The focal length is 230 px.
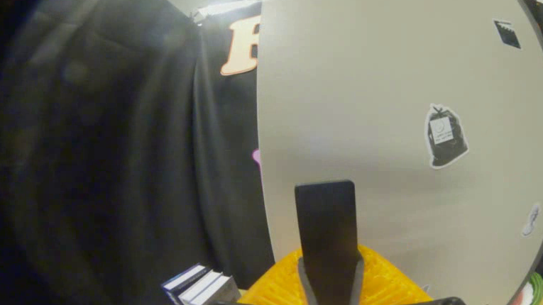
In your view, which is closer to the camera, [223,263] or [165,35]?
[165,35]

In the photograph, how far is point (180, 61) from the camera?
31.40 inches

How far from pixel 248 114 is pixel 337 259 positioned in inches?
29.13

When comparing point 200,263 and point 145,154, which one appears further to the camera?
point 200,263

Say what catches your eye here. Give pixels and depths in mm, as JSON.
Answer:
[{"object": "shoe cabinet door", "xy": [404, 121], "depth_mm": 153}]

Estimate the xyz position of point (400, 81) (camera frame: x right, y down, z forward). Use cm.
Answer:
(9.7, -6.6, 15.3)

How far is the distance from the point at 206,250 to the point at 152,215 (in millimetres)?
278

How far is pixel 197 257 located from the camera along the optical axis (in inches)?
30.33

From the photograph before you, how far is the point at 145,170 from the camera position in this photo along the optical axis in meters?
0.67

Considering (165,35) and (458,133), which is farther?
(165,35)

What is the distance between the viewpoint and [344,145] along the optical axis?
16.2cm

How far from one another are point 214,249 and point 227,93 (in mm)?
673

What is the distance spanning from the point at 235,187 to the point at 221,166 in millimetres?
97

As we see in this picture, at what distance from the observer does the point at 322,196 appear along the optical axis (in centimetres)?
12.3

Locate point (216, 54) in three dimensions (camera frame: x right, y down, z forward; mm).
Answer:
(-255, -451, 868)

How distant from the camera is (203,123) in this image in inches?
33.22

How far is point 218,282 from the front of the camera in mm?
437

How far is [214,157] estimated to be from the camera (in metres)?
0.82
